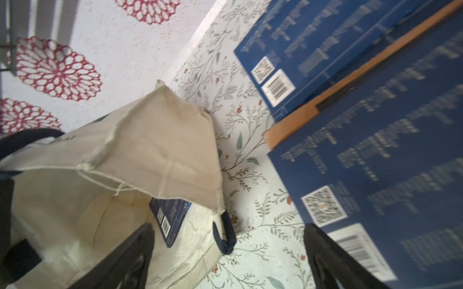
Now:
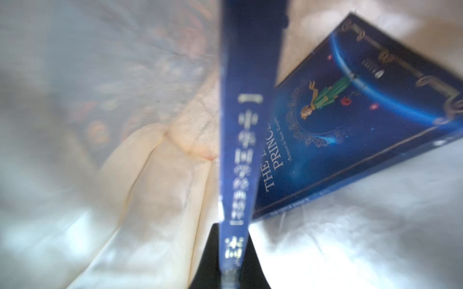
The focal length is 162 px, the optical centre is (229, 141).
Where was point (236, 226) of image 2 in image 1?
moved
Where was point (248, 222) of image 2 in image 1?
moved
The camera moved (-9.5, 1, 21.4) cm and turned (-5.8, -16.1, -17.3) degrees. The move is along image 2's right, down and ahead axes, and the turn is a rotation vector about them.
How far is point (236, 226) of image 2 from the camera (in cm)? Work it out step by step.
Match in image 1: it moved, so can't triangulate
Depth by eye ≈ 5.5 cm
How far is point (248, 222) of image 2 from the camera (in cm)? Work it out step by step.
Match in image 1: it moved, so can't triangulate
Depth by eye ≈ 5.7 cm
